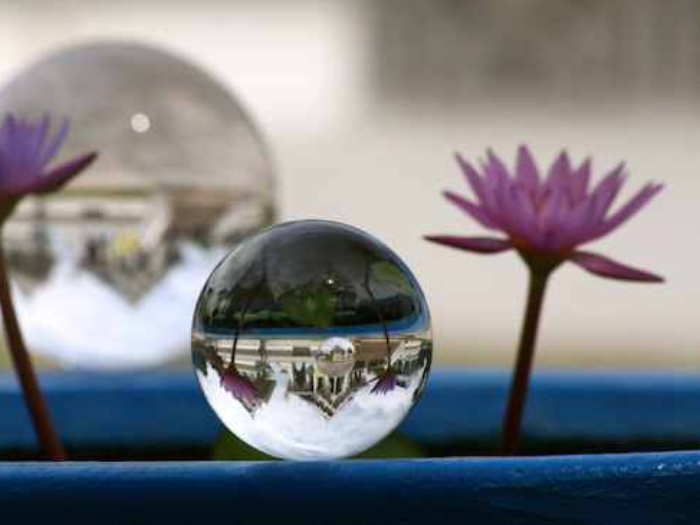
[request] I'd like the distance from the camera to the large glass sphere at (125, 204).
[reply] 40.1 inches.
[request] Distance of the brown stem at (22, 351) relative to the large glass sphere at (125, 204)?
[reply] 6.9 inches.
